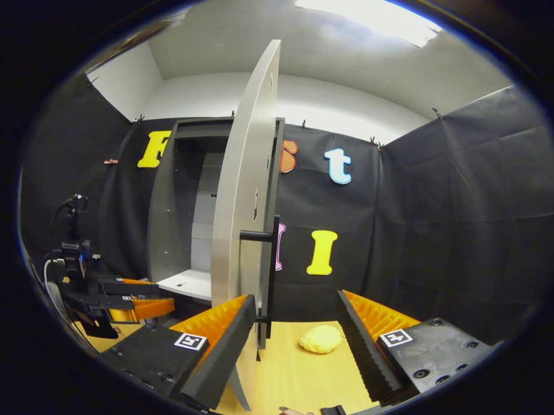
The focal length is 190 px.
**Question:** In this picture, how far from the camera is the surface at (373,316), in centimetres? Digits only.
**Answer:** 8.4

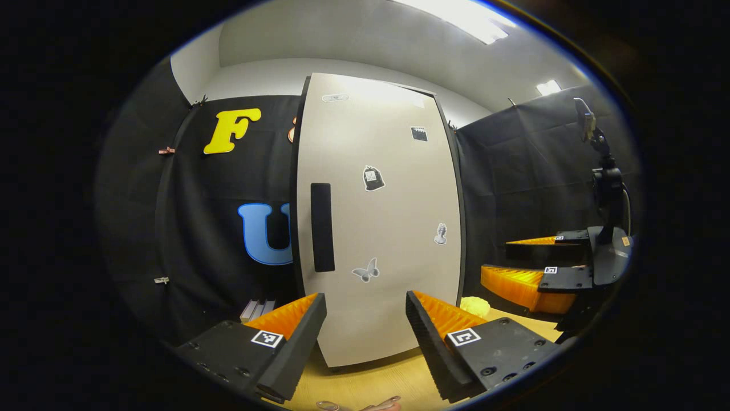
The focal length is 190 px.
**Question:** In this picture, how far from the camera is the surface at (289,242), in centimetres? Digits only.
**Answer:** 71.2

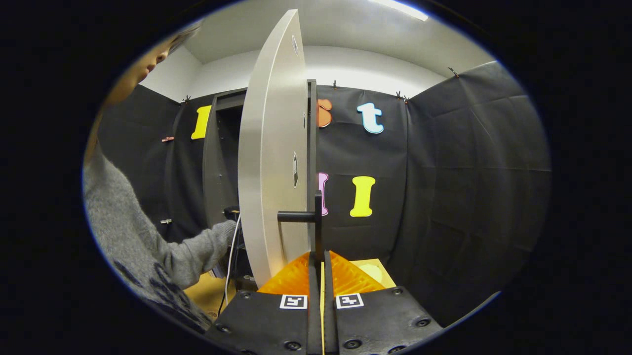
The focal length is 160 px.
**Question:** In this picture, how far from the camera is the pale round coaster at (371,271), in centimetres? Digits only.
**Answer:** 59.5

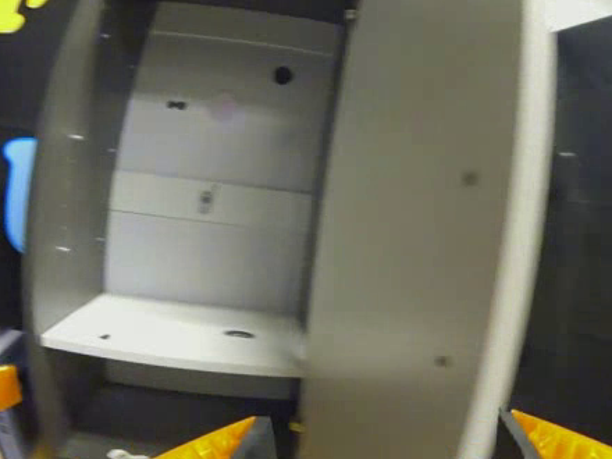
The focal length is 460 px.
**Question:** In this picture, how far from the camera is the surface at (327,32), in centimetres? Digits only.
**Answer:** 79.7

